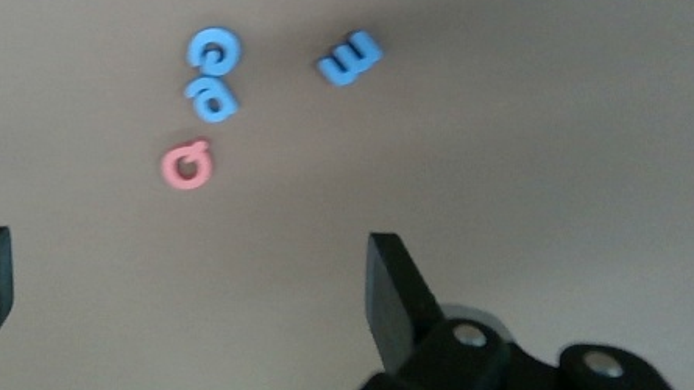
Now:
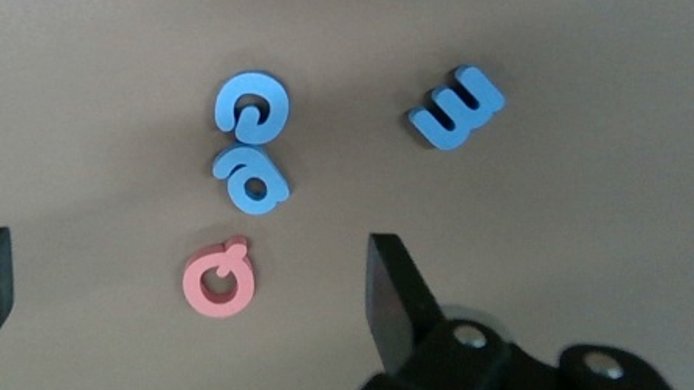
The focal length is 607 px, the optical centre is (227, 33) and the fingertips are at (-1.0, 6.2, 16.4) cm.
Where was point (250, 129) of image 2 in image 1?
[211, 66]
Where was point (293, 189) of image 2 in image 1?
[241, 106]
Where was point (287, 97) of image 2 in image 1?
[239, 45]
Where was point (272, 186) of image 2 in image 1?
[226, 103]
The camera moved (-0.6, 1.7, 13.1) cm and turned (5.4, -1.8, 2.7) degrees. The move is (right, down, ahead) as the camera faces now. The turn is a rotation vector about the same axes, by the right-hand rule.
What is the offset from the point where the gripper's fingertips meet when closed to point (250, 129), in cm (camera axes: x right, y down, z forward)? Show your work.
Match in image 1: (211, 66)
Lens distortion: small
With the camera's turn undone = (211, 66) rotated by (-5.4, 1.8, -2.7) degrees = (233, 124)
Shift in x = 233 − 250 = -17 px
Pixels from centre = 233 − 227 = 6 px
Depth = (focal length × move right − pixels from centre × move ahead) / shift = (607 × (-0.6) − 6 × 13.1) / (-17) = (-364.2 − 78.6) / (-17) = -442.8 / (-17) = 26.0 cm
Right of the camera = (x − centre x) × depth / focal length = (250 − 227) × 26.0 / 607 = 1.0 cm
Down from the camera = (y − centre y) × depth / focal length = (129 − 33) × 26.0 / 607 = 4.1 cm
Offset = (right, down, depth) − fingertips = (1.0, 4.1, 26.0) − (-1.0, 6.2, 16.4) = (2.0, -2.1, 9.6) cm
Would closing now pinch that exact spot? no
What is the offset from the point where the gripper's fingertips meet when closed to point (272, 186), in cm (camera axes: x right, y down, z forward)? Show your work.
Match in image 1: (226, 103)
Lens distortion: small
With the camera's turn undone = (226, 103) rotated by (-5.4, 1.8, -2.7) degrees = (250, 161)
Shift in y = 161 − 186 = -25 px
Pixels from centre = 161 − 33 = 128 px
Depth = (focal length × move down − pixels from centre × move ahead) / shift = (607 × 1.7 − 128 × 13.1) / (-25) = (1031.9 − 1676.8) / (-25) = -644.9 / (-25) = 25.8 cm
Right of the camera = (x − centre x) × depth / focal length = (272 − 227) × 25.8 / 607 = 1.9 cm
Down from the camera = (y − centre y) × depth / focal length = (186 − 33) × 25.8 / 607 = 6.5 cm
Offset = (right, down, depth) − fingertips = (1.9, 6.5, 25.8) − (-1.0, 6.2, 16.4) = (2.9, 0.3, 9.4) cm
Would closing now pinch that exact spot? no
